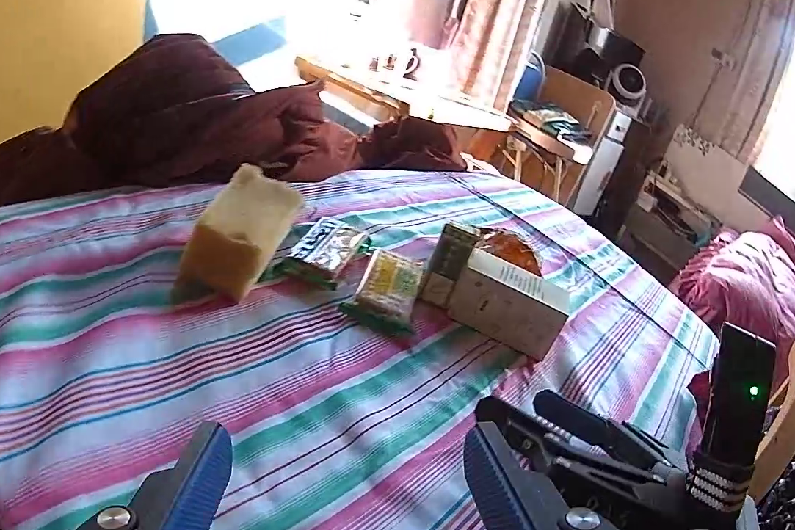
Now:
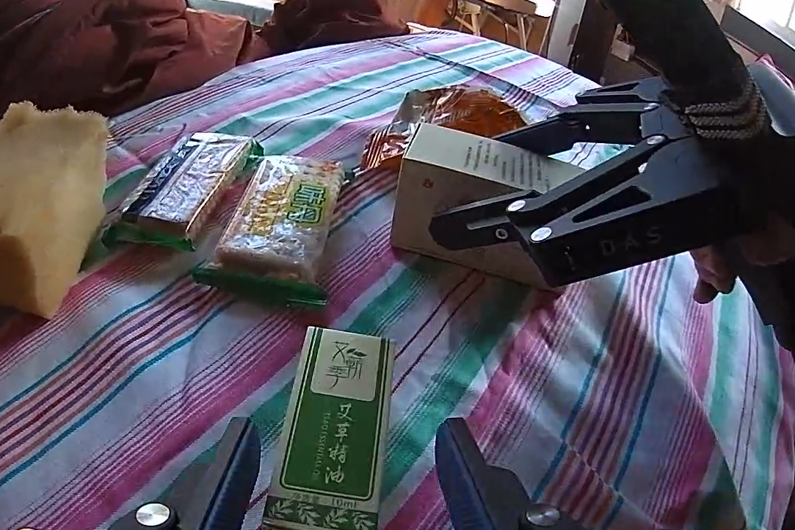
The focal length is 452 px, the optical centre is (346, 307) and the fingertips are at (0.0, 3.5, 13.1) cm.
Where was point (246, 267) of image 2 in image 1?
[371, 308]
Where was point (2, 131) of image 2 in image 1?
[239, 179]
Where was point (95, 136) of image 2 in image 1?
[297, 205]
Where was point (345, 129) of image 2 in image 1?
[421, 240]
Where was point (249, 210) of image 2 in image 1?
[372, 277]
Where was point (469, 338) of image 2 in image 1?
[483, 371]
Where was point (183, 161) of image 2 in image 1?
[327, 235]
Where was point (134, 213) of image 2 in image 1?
[299, 258]
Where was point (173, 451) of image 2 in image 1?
[324, 387]
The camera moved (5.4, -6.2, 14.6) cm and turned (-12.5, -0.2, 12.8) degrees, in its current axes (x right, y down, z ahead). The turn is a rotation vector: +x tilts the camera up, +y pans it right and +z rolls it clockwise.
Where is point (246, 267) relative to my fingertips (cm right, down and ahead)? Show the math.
In image 1: (371, 308)
Lens distortion: small
Without the rotation = (371, 308) rotated by (12.5, 0.2, -12.8) degrees = (362, 203)
Shift in x = 362 - 246 = 116 px
Pixels from centre = 362 - 346 = 16 px
Depth = (focal length * move right - pixels from centre * move ahead) / shift = (452 * 5.4 - 16 * 14.6) / 116 = (2440.8 - 233.6) / 116 = 2207.2 / 116 = 19.0 cm
Right of the camera = (x - centre x) * depth / focal length = (246 - 346) * 19.0 / 452 = -4.2 cm
Down from the camera = (y - centre y) * depth / focal length = (267 - 307) * 19.0 / 452 = -1.7 cm
From the fingertips = (right, down, depth) - fingertips = (-4.2, -1.7, 19.0) - (0.0, 3.5, 13.1) = (-4.2, -5.2, 5.9) cm
Between the fingers? no
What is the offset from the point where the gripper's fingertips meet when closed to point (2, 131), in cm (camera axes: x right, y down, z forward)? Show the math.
In image 1: (239, 179)
Lens distortion: too large to triangulate
Depth: about 15.5 cm
Right of the camera: about -16.2 cm
Down from the camera: about -8.3 cm
From the fingertips = (right, down, depth) - fingertips = (-16.2, -8.3, 15.5) - (0.0, 3.5, 13.1) = (-16.2, -11.8, 2.4) cm
Between the fingers? no
